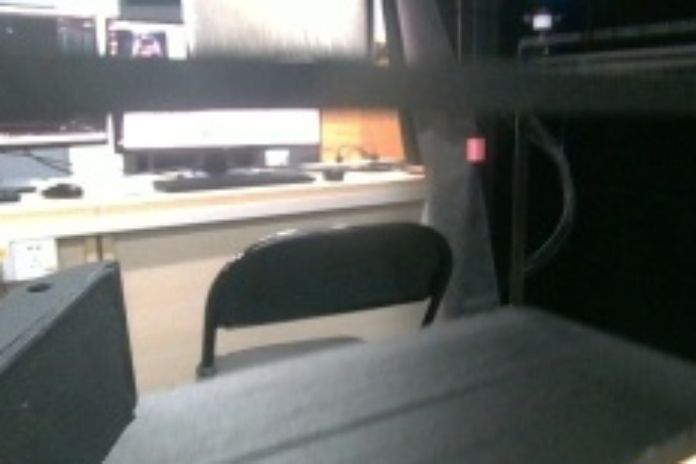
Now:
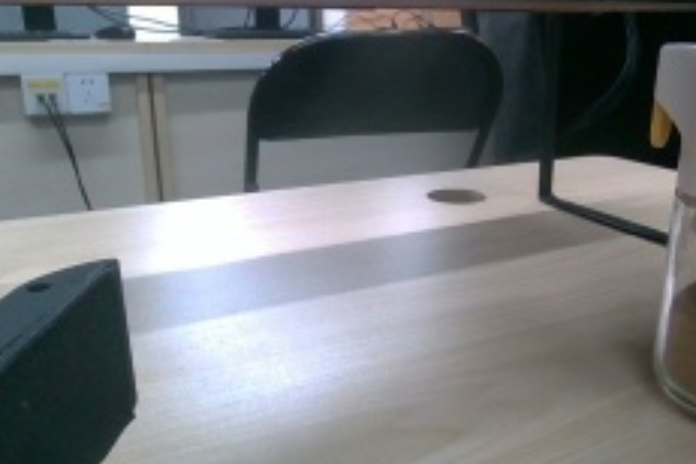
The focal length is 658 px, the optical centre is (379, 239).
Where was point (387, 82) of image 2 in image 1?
[343, 267]
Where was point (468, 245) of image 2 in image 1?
out of view
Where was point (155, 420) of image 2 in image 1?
out of view
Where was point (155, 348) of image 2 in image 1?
out of view
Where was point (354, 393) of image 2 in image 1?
out of view
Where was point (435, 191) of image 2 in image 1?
hidden
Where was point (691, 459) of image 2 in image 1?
out of view
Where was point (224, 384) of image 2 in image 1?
out of view
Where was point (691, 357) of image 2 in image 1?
out of view
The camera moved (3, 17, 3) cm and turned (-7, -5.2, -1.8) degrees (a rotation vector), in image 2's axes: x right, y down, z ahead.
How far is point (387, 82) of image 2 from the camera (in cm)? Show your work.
In image 1: (343, 267)
Lens distortion: small
With the camera's turn undone = (343, 267) rotated by (7, 5.2, 1.8) degrees = (403, 186)
Disparity in y = 186 − 82 = 104 px
Pixels from centre = 186 − 239 = -53 px
Depth = (focal length × move down − pixels from centre × move ahead) / disparity = (658 × 17 − (-53) × 3) / 104 = (11186 − (-159)) / 104 = 11345 / 104 = 109.1 cm
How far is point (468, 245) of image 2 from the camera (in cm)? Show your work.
In image 1: out of view, so can't triangulate
Estimated depth ≈ 52.1 cm
